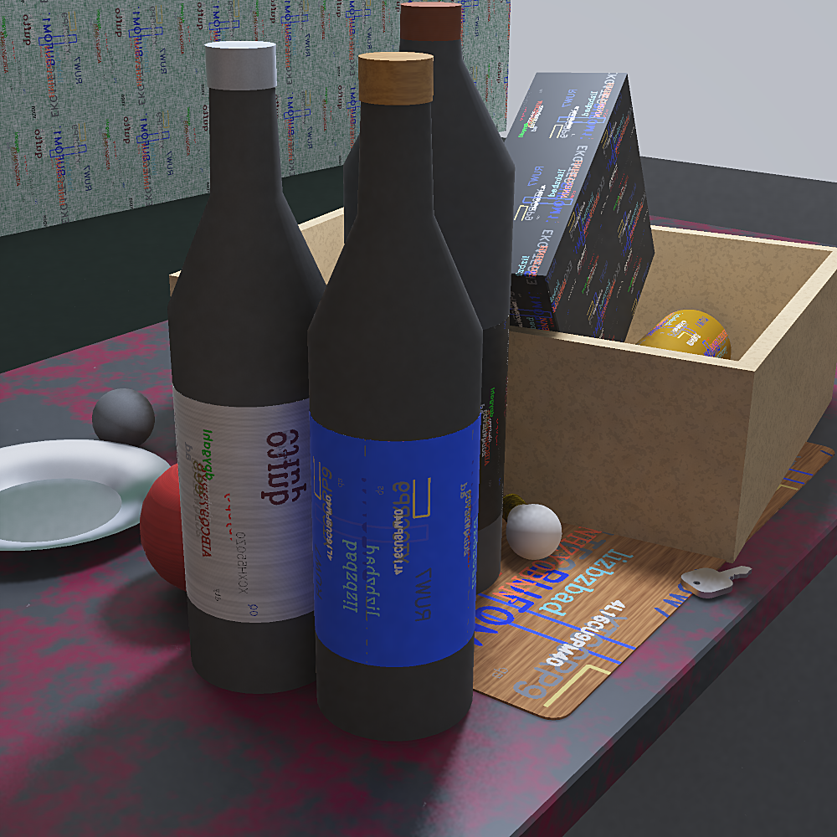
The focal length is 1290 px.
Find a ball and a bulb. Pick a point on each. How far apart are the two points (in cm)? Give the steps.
Ball: pixel (123, 417), depth ≈ 87.7 cm
Bulb: pixel (531, 528), depth ≈ 73.7 cm
Difference across the image ≈ 27.3 cm
Depth difference = 87.7 − 73.7 = 14.0 cm
Distance = √(difference across the image² + depth difference²) = √(27.3² + 14.0²) = 30.7 cm
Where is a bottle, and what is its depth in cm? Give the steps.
Location: (395, 437)
Edges: (395, 52), (395, 741)
Size in pixels = 741 − 52 = 689 px
Real size ≈ 30.4 cm
Distance = focal length × real size ÷ size in pixels = 1290 × 30.4 ÷ 689 = 56.9 cm
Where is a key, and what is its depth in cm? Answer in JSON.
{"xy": [712, 581], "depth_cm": 72.6}
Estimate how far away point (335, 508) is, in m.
0.558
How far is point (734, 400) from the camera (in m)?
0.722
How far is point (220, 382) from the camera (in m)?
0.567
